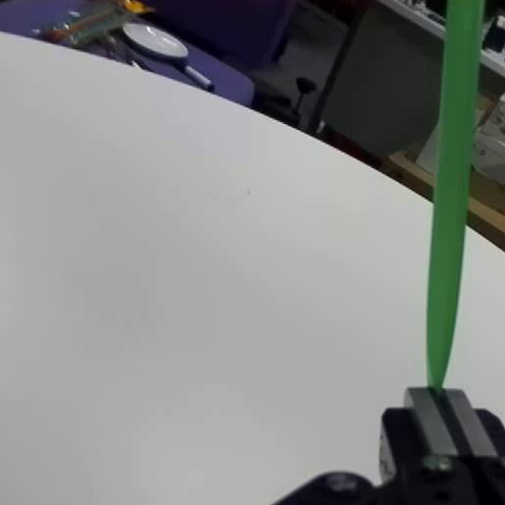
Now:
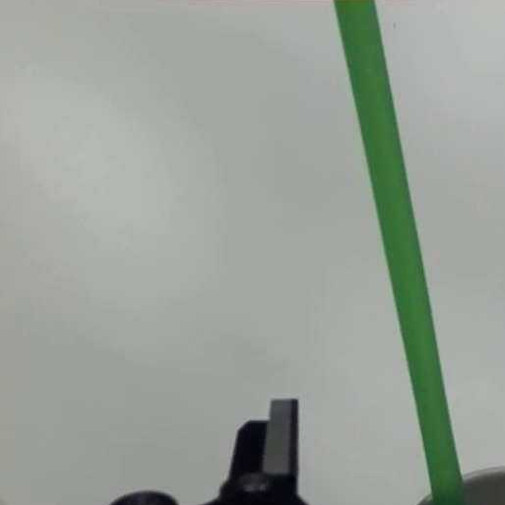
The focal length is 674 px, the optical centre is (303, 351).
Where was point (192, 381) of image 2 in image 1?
out of view
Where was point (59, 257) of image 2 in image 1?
out of view
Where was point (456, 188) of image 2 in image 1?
[302, 366]
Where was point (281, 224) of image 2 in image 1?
[151, 398]
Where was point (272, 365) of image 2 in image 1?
out of view
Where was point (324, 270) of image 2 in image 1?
[192, 448]
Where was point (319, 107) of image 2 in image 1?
[184, 274]
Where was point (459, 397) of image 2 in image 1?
out of view
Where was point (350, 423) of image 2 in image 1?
out of view
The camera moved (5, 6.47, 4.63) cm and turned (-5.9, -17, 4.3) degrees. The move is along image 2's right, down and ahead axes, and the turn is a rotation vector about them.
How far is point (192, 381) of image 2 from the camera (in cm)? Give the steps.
Match in image 1: out of view, so can't triangulate
Depth by eye ≈ 32.7 cm
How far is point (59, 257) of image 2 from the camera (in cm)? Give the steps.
Match in image 1: out of view, so can't triangulate
Depth by eye ≈ 37.3 cm
